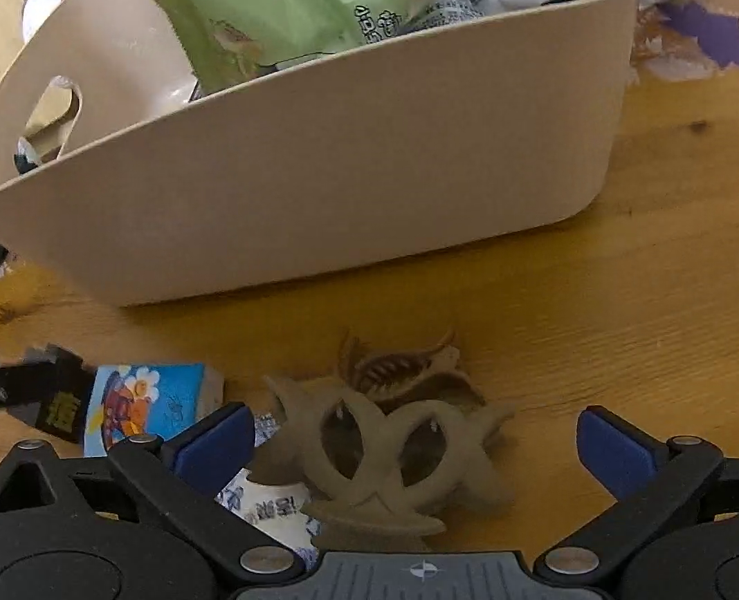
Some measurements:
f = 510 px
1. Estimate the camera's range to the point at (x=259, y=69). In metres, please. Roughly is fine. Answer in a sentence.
Looking through the camera, the point at (x=259, y=69) is about 0.18 m away.
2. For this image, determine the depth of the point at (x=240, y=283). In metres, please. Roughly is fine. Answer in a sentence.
The camera is separated from the point at (x=240, y=283) by 0.22 m.
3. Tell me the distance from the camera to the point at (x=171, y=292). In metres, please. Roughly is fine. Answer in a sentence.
From where the picture was taken, the point at (x=171, y=292) is about 0.23 m away.
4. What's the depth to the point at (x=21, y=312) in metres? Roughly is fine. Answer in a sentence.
The camera is separated from the point at (x=21, y=312) by 0.30 m.
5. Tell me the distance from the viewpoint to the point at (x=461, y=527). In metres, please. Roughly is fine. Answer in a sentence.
The z-distance from the camera to the point at (x=461, y=527) is 0.17 m.
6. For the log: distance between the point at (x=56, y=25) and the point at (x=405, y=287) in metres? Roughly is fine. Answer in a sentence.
A straight line from the point at (x=56, y=25) to the point at (x=405, y=287) would be 0.27 m long.
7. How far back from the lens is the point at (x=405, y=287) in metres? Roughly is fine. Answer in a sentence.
Seen from the camera, the point at (x=405, y=287) lies at a depth of 0.22 m.
